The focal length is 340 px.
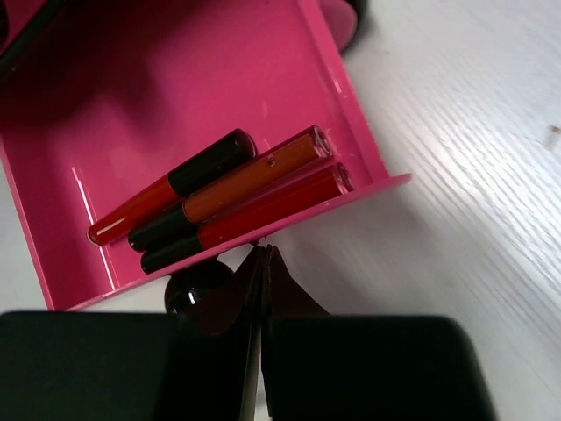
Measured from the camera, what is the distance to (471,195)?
0.162 metres

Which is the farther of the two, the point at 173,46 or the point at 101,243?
the point at 101,243

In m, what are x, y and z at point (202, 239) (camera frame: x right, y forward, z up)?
(-0.034, 0.150, -0.010)

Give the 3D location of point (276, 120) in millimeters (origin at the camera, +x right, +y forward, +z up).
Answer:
(-2, 145, 40)

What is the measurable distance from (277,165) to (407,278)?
94 millimetres

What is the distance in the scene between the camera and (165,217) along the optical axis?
159 millimetres

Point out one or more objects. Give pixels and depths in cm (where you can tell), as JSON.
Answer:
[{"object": "round black knob", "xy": [197, 294]}, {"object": "pink drawer", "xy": [158, 79], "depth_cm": 16.6}]

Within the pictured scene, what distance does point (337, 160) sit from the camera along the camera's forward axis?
134 millimetres

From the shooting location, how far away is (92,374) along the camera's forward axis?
0.030 metres

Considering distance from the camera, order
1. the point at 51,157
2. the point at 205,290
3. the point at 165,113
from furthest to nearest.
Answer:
1. the point at 51,157
2. the point at 165,113
3. the point at 205,290

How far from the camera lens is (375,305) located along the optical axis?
182mm

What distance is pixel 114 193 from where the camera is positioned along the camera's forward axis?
18.4 cm

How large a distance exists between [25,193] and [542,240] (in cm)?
24.5

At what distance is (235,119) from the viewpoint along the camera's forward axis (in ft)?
0.500

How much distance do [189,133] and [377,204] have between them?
10.2cm

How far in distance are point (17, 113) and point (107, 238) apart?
8.3 centimetres

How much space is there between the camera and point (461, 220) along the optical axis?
0.164 meters
